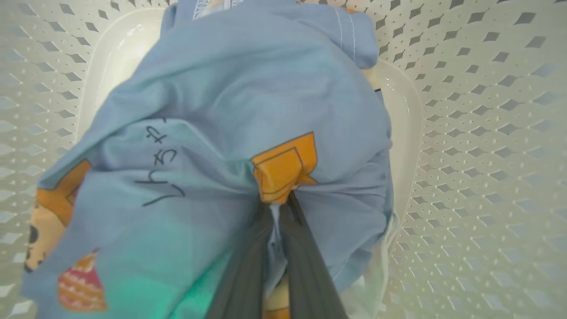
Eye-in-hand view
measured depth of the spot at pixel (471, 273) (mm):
105
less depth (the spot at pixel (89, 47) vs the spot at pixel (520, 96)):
spot at pixel (520, 96)
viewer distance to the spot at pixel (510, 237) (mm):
93
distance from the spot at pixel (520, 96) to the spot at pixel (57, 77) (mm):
238
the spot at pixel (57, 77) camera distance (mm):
121
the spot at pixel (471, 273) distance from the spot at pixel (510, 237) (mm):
26
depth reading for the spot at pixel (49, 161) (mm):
124
